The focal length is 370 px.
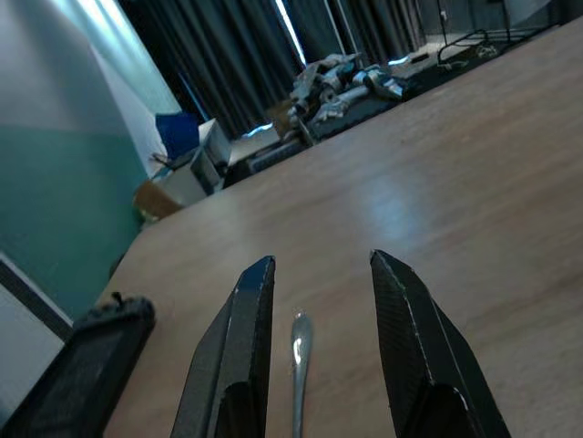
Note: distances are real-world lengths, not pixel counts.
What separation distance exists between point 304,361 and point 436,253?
11.5 cm

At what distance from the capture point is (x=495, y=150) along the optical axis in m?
0.336

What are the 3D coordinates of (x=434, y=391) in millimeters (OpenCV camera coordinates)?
(24, 30, 65)

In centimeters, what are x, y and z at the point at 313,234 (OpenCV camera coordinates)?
(1.8, 1.5, 35.9)

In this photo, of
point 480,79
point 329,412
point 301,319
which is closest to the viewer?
point 329,412

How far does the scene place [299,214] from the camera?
0.412m

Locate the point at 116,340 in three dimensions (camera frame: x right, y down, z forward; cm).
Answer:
(-16.9, 11.5, 35.0)

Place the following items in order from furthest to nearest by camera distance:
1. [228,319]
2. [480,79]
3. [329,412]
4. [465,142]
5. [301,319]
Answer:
[480,79] > [465,142] > [301,319] > [329,412] > [228,319]

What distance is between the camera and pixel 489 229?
25.2 cm

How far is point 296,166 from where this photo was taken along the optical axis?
564mm

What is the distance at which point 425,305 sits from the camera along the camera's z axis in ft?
0.260

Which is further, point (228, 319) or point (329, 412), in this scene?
point (329, 412)

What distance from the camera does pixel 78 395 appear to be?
0.990ft

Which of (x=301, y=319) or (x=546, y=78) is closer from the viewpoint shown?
(x=301, y=319)

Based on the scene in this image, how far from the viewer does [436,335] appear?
0.073 m

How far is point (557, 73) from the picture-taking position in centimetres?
41.5

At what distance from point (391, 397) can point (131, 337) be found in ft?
1.063

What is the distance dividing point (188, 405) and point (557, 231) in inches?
9.41

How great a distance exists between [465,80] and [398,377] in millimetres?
577

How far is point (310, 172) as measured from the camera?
0.510 m

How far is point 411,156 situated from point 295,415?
0.295 metres

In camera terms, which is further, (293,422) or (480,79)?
(480,79)

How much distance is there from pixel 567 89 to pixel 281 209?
0.322 meters
